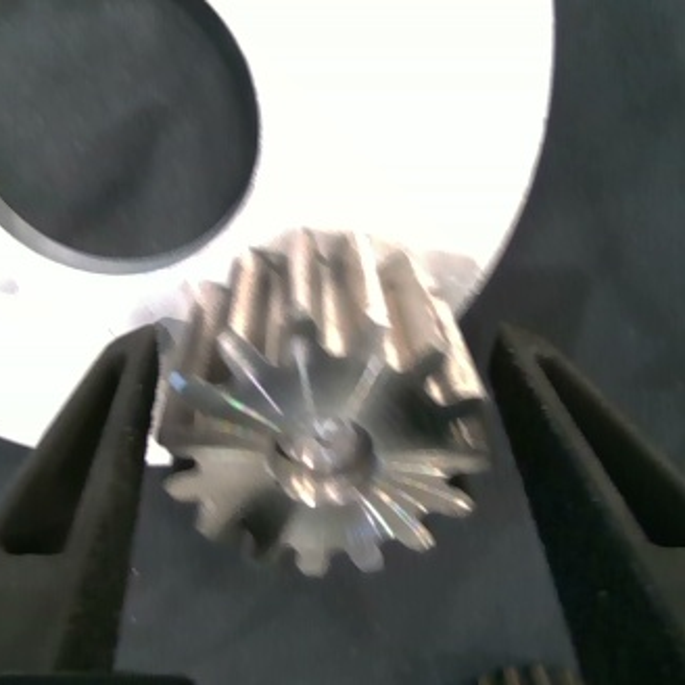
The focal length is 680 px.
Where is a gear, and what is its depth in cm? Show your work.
Location: (324, 393)
Edge pixels: (175, 352), (484, 455)
Apparent span = √((484 - 175)² + (455 - 352)²) = 326 px
Actual span ≈ 5.1 cm
Distance from the camera = focal length × actual span / apparent span = 680 × 5.1 / 326 = 10.6 cm
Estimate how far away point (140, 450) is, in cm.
10.0
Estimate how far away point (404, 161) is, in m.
0.11
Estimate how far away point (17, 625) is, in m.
0.07
